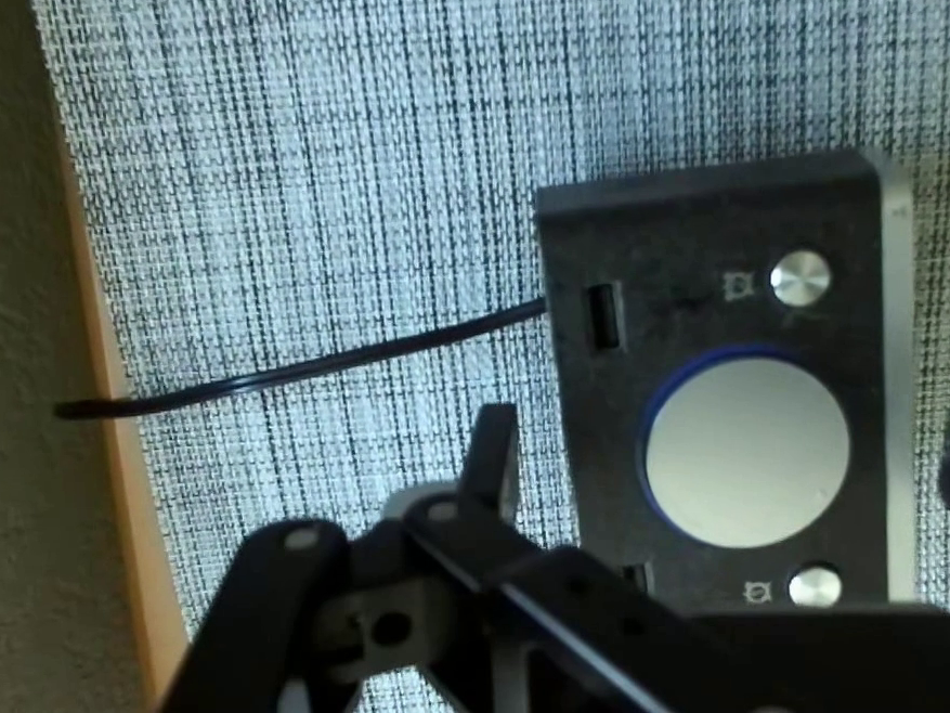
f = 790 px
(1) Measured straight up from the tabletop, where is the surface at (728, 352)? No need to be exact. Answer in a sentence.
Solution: Its height is 7 centimetres.
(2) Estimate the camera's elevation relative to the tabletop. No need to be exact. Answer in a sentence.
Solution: It's 20 centimetres up.
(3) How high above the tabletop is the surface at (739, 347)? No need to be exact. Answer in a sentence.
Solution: It's 7 centimetres up.
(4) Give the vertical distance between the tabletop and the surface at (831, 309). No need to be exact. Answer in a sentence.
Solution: It's 7 centimetres up.
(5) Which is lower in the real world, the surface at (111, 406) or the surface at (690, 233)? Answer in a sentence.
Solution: The surface at (111, 406) is lower.
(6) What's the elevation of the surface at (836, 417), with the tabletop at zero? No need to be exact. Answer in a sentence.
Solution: Its height is 7 centimetres.
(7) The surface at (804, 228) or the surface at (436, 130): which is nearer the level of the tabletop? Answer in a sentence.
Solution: The surface at (436, 130) is lower.
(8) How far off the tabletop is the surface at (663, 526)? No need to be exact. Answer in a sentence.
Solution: Its height is 7 centimetres.
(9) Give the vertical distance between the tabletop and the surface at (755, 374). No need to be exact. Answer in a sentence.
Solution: It's 7 centimetres up.
